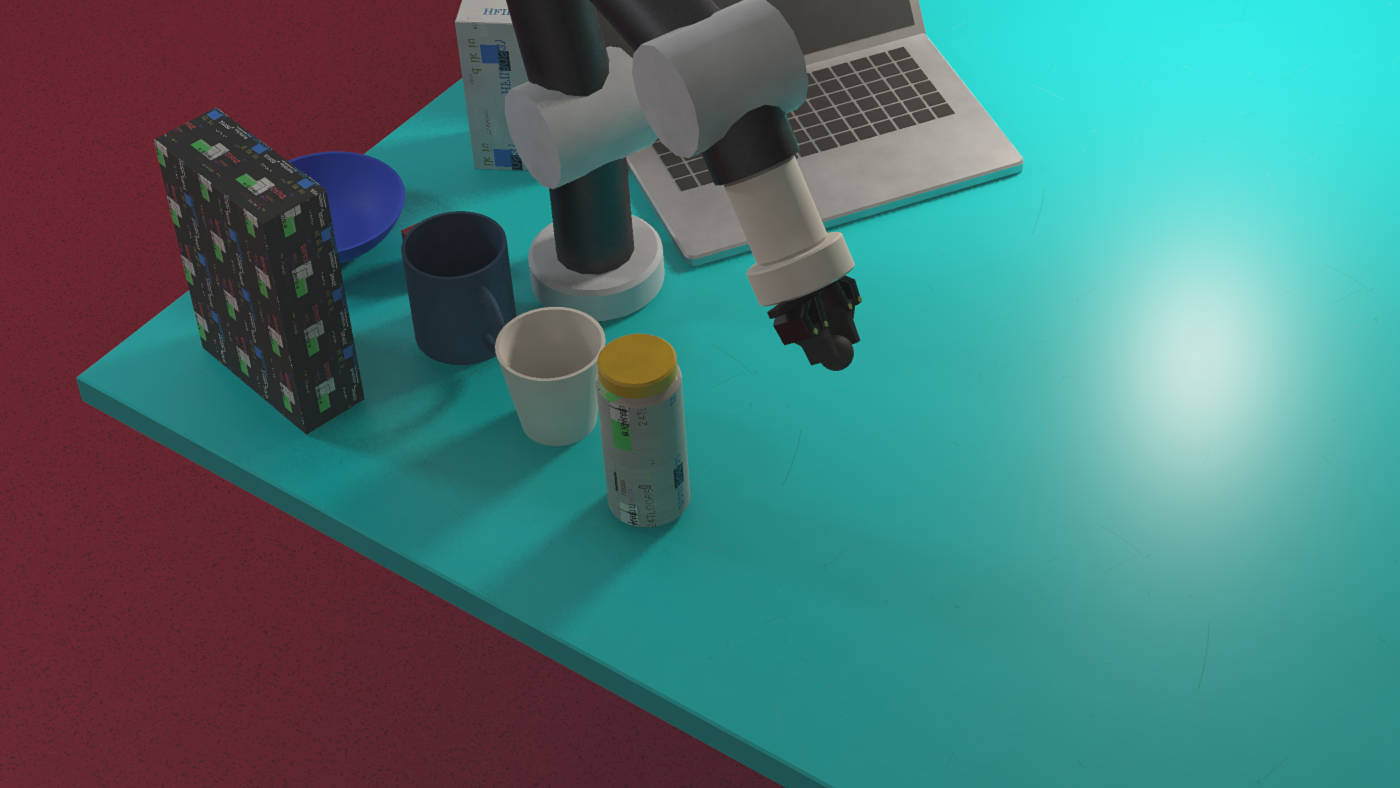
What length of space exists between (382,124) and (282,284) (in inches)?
55.95

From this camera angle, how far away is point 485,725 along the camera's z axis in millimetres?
2752

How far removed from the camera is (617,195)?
2232 millimetres

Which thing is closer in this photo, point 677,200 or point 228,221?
point 228,221

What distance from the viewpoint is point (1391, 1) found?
255.9 cm

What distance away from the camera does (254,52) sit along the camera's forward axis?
3.620 m

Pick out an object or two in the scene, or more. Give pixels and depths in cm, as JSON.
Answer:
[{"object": "jar", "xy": [643, 430], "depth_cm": 202.8}, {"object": "cup", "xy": [552, 372], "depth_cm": 220.6}]

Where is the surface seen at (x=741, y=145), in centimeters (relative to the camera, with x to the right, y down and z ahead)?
(2.9, -17.5, 192.6)

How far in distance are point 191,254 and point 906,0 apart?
0.732 meters

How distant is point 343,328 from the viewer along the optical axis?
2.168m

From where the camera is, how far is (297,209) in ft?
6.783

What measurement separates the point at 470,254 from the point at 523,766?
2.133ft

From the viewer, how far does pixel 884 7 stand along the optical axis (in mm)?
2524

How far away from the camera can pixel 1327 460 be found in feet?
6.964

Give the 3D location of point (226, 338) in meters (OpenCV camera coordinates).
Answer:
(-0.387, -0.045, 2.230)

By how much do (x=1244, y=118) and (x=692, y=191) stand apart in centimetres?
50.2

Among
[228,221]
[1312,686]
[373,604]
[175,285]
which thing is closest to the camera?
[1312,686]

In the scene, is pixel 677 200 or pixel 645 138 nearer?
pixel 645 138
